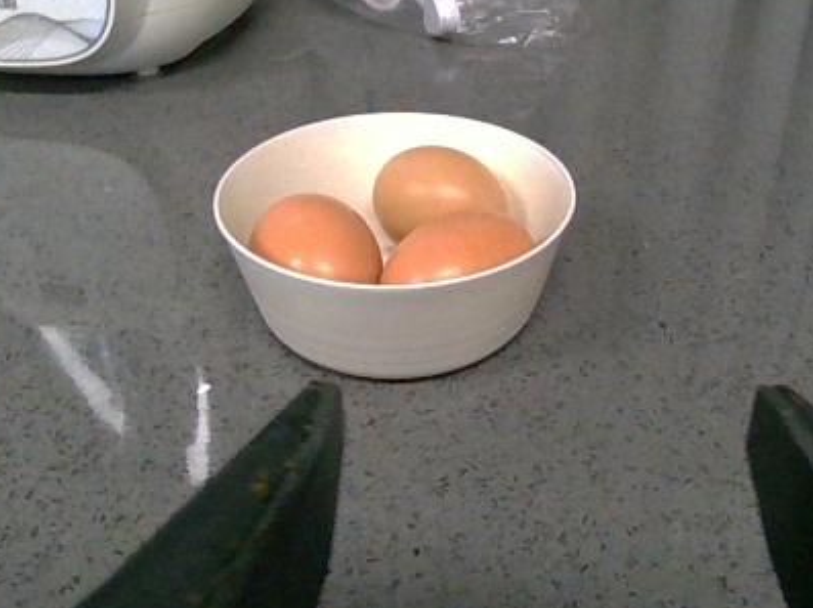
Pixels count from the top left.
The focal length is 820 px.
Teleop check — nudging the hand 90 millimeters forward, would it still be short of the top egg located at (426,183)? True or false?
True
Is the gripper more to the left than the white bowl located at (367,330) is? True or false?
False
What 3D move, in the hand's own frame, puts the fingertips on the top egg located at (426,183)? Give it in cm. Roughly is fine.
Shift 2 centimeters left, 6 centimeters down and 18 centimeters forward.
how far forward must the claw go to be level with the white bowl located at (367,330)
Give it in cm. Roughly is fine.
The white bowl located at (367,330): 11 centimeters.
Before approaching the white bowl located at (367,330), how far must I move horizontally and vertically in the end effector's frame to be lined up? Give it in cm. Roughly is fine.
Shift 4 centimeters left and 7 centimeters down.
